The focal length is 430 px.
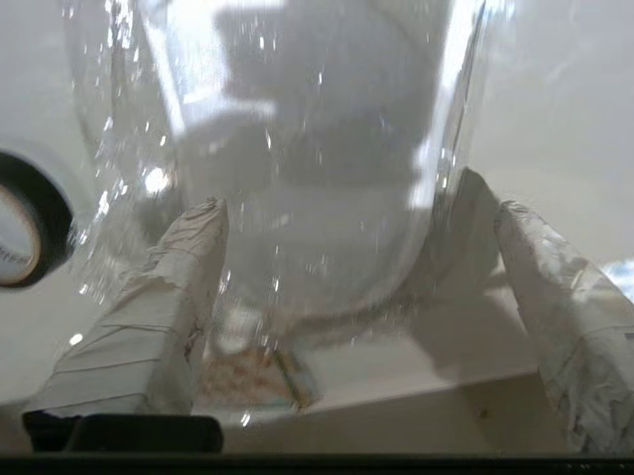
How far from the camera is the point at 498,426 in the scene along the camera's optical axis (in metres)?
0.41

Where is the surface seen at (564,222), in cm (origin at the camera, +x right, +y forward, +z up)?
(19.0, 32.0, 1.2)

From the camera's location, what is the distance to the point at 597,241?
32.1 centimetres

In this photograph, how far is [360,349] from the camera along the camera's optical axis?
42.9cm

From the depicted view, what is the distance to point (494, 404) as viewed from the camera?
1.391ft

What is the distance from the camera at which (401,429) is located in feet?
1.46

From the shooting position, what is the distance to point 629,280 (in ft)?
1.10

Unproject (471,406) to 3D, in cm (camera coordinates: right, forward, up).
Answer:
(15.9, 43.0, -17.3)

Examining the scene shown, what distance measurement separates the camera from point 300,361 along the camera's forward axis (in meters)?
0.44

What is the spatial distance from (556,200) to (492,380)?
0.700 ft

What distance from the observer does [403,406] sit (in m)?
0.47

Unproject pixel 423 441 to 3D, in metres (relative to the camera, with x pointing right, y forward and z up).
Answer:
(0.109, 0.432, -0.210)

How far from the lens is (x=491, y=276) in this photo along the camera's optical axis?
0.37 metres
